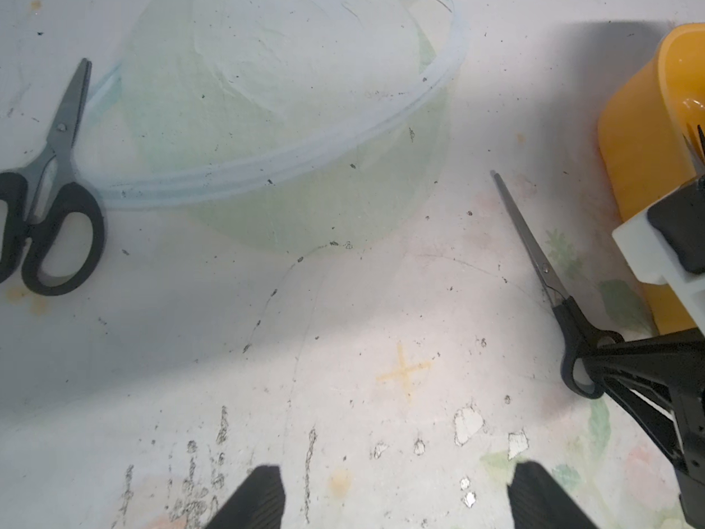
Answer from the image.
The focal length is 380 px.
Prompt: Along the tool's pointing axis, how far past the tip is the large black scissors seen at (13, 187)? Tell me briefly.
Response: 4.3 inches more.

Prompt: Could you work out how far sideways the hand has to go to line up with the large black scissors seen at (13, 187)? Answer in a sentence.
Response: That's 7.1 inches left.

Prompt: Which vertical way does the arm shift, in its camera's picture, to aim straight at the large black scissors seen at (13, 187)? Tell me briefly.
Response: Should be up.

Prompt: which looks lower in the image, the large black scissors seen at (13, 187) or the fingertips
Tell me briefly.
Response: In the image, the fingertips appear lower than the large black scissors seen at (13, 187).

